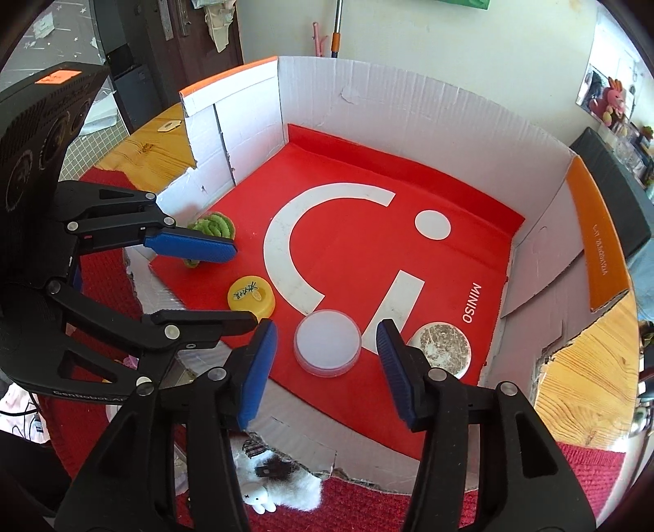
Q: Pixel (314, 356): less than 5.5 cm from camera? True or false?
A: false
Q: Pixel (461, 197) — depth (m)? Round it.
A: I'd estimate 0.20 m.
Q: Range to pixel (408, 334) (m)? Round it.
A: About 0.15 m from the camera.
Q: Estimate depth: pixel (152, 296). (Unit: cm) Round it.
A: It's about 13 cm away.
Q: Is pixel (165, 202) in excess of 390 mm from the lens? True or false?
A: false
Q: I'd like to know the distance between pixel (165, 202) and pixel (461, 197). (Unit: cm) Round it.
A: Estimated: 25 cm.
